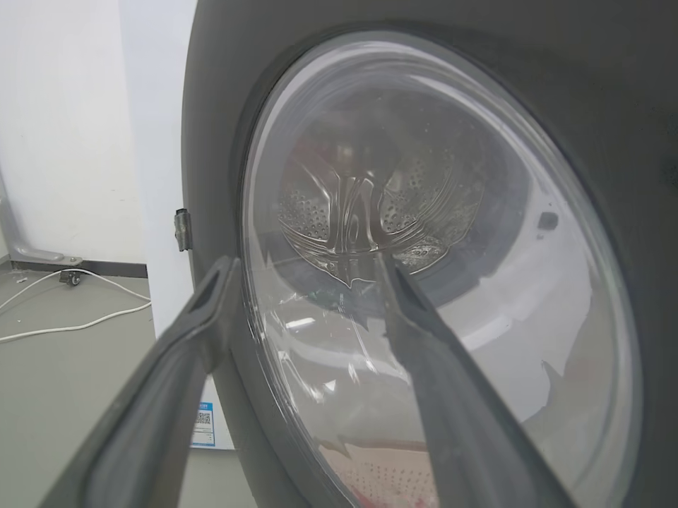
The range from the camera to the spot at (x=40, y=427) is 61 cm.
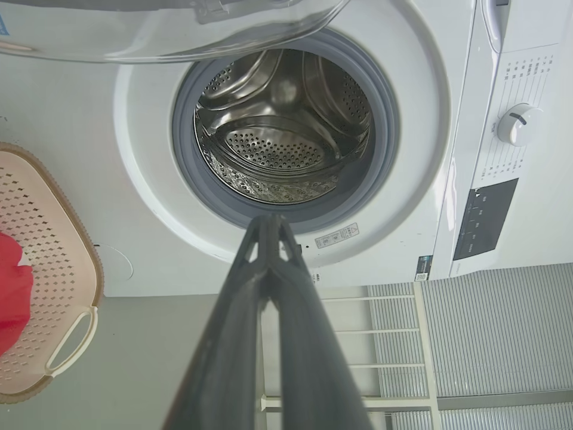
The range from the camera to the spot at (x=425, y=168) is 46 cm.
